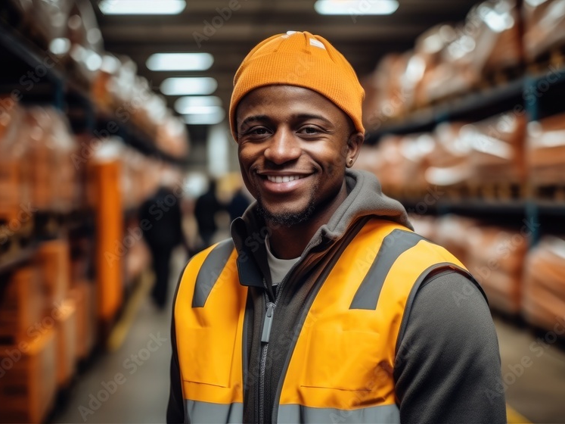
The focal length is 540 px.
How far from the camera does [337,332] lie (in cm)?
148

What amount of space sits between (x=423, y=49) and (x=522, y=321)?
430 cm

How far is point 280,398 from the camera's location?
150 centimetres

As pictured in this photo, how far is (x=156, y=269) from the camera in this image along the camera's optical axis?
8.60 meters

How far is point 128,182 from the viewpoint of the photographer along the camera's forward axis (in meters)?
8.05

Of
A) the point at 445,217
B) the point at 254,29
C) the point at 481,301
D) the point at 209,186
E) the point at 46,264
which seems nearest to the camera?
the point at 481,301

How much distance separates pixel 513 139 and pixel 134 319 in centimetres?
551

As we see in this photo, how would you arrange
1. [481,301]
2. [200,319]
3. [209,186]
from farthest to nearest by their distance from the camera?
[209,186], [200,319], [481,301]

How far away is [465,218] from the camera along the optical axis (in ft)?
23.7

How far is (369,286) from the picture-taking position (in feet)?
4.99

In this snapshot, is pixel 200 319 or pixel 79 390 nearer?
pixel 200 319

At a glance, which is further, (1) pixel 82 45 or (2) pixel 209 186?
(2) pixel 209 186

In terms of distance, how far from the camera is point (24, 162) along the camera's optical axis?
12.2ft

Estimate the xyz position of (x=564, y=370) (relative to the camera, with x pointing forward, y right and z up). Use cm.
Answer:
(441, 235, -132)

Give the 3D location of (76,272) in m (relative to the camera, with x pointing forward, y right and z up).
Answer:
(5.64, -2.08, -0.61)

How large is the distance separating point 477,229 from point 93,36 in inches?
199

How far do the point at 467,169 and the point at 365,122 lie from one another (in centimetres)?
404

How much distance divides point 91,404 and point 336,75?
393 centimetres

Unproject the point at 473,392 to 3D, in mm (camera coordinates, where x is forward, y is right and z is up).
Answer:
(1386, 496, -468)

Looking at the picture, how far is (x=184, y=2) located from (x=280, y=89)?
30.6 feet

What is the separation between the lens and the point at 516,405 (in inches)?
154

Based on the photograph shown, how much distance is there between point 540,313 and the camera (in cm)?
485

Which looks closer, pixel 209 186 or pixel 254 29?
pixel 209 186
